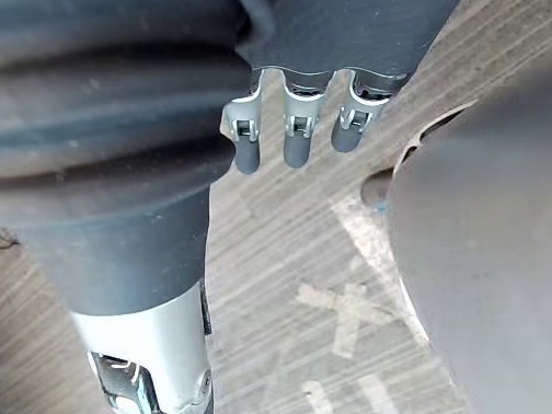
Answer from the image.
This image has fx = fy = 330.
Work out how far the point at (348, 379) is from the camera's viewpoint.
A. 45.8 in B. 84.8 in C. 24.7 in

C. 24.7 in

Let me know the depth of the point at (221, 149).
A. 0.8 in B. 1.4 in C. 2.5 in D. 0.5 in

C. 2.5 in

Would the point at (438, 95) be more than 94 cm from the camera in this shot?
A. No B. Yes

A. No

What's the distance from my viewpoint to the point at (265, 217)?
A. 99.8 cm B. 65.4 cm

B. 65.4 cm

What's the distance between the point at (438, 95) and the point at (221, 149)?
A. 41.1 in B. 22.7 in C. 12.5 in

B. 22.7 in

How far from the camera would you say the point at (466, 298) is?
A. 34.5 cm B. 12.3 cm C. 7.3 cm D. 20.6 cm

B. 12.3 cm

